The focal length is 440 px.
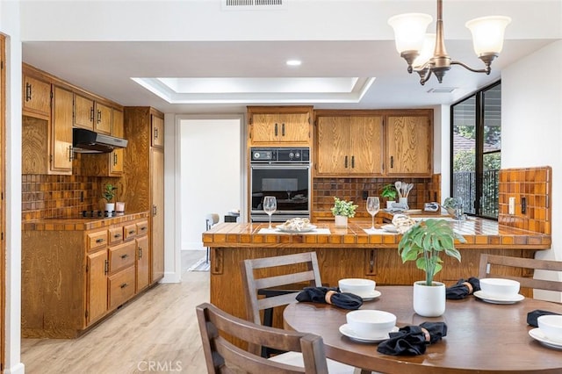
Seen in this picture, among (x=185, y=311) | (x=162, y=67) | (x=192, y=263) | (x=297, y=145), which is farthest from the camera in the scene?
(x=192, y=263)

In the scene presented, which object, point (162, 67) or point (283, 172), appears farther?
point (283, 172)

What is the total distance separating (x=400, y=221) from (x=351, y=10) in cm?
140

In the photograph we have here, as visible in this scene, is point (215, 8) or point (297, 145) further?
point (297, 145)

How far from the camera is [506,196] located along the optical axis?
3.37 m

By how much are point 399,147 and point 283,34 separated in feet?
10.4

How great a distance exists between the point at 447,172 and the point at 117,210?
3.82m

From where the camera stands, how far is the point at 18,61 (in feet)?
9.09

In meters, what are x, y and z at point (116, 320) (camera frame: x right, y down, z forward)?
(-1.55, 1.25, 4.15)

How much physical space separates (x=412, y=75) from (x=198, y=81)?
2461 mm

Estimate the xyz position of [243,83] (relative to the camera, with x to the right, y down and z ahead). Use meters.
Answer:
(-0.43, -1.20, 5.11)

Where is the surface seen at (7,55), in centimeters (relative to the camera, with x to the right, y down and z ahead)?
(-168, -81, 271)

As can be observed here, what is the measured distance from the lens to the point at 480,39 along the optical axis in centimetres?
195

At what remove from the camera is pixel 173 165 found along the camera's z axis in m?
5.80

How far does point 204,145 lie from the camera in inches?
328

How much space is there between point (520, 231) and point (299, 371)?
2.66 meters

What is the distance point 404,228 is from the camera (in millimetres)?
2896

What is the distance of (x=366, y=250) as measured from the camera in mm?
2982

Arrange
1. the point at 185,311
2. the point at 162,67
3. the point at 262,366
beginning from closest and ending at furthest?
the point at 262,366 < the point at 162,67 < the point at 185,311

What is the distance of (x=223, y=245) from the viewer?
9.57ft

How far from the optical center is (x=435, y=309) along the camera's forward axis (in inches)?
64.1

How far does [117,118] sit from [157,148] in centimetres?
65

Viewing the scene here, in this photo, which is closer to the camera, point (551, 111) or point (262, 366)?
point (262, 366)
